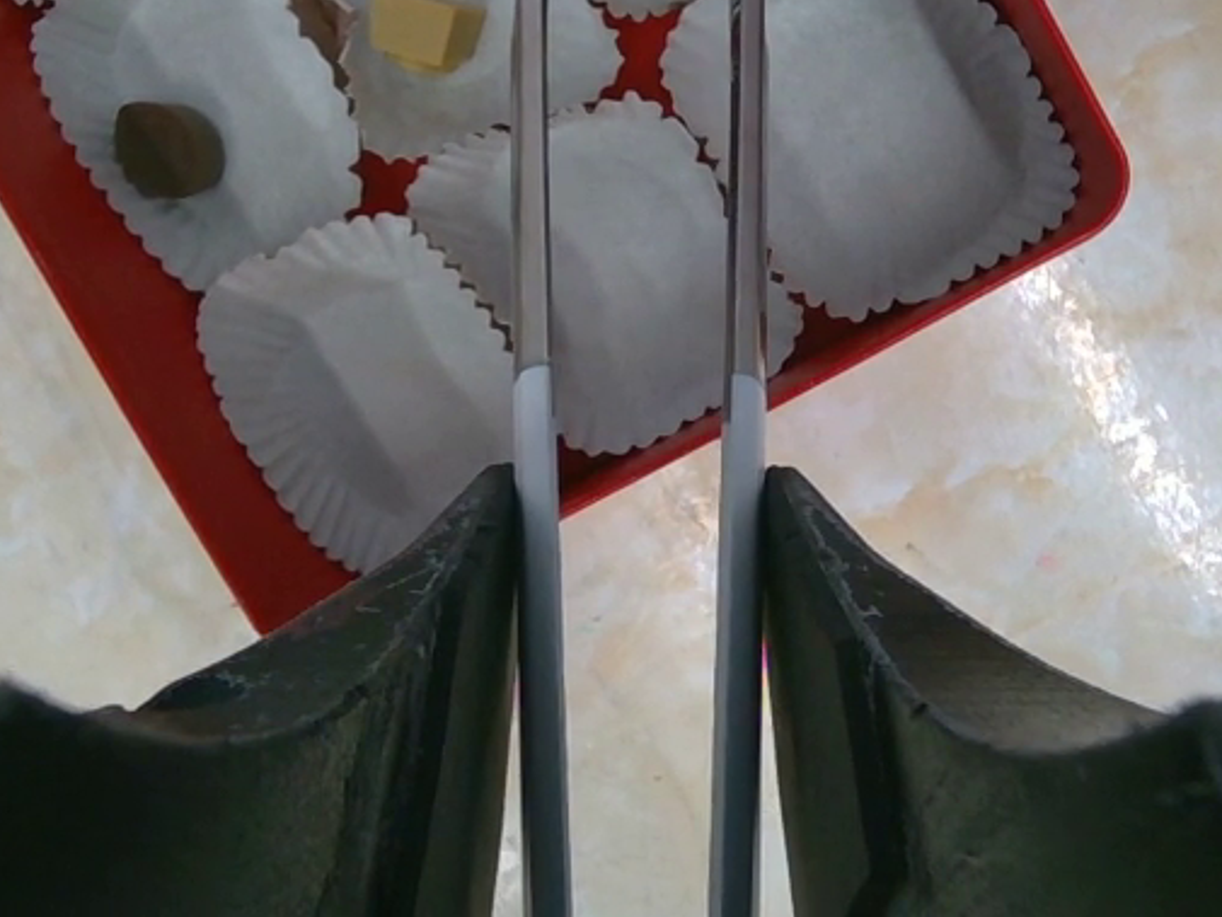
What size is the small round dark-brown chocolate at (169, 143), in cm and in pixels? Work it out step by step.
Physical span ≈ 2.3 cm
Opposite edges: (169, 105), (169, 199)
Span in the image = 199 - 105 = 94 px
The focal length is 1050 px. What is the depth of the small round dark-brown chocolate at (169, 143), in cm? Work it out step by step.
Depth = focal length × physical span / span in the image = 1050 × 2.3 / 94 = 25.7 cm
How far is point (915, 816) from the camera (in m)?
0.059
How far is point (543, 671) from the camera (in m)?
0.130
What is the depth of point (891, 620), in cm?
9.0
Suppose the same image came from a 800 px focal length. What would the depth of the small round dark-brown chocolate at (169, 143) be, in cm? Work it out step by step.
Depth = focal length × physical span / span in the image = 800 × 2.3 / 94 = 19.6 cm
